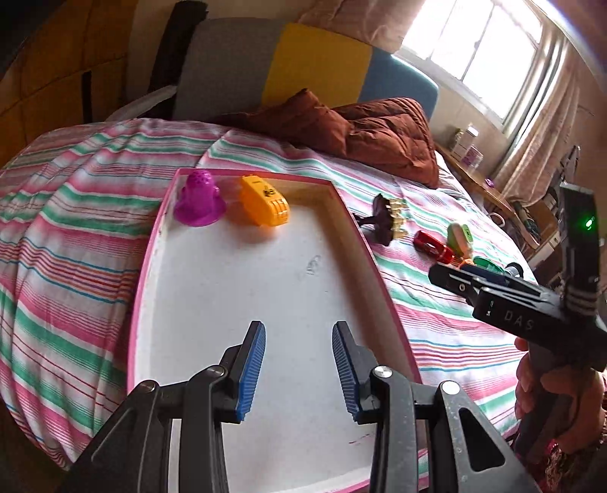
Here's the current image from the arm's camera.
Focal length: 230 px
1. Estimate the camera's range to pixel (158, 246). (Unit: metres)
0.170
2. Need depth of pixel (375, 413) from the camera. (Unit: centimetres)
6.4
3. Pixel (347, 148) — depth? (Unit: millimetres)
404
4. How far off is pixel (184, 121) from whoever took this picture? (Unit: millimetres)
381
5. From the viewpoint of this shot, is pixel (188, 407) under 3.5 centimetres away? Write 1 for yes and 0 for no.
0
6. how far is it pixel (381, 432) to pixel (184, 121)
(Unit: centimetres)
54.9
